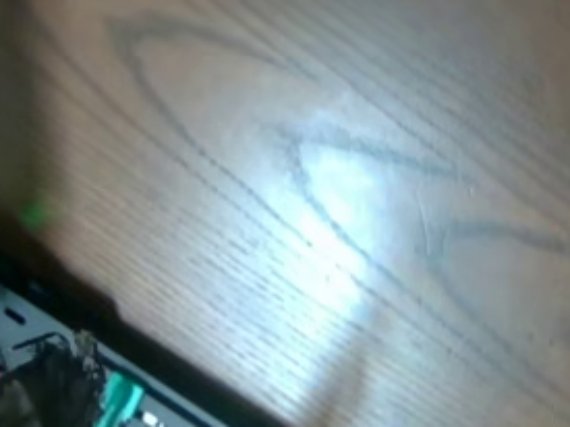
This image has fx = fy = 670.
[request] point (506,353) further from lens than point (1,343)
Return JSON.
[reply] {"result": false}
[request] What distance is there between point (208,160) and point (506,353), in centimeters? A rough figure will do. Return JSON.
[reply] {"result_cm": 20}
[request] Work out how far point (307,374) is from the camera's viewpoint. In centimeters, please. A rough figure will do. Return JSON.
[reply] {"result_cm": 42}
